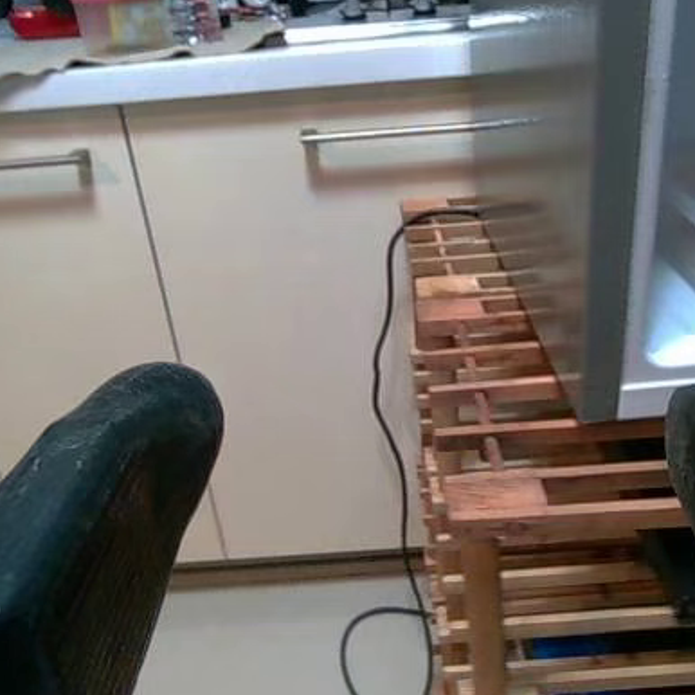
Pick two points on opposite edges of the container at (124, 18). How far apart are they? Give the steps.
Real size ≈ 9.4 cm
Opposite edges: (79, 24), (167, 13)
Apparent size = sqrt((167 - 79)^2 + (24 - 13)^2) = 89 px
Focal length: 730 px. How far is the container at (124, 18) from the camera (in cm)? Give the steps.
Depth = focal length * real size / apparent size = 730 * 9.4 / 89 = 77.1 cm
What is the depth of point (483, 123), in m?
0.69
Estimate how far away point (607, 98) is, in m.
0.34
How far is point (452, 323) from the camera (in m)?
0.57
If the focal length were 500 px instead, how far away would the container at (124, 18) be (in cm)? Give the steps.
Depth = focal length * real size / apparent size = 500 * 9.4 / 89 = 52.8 cm
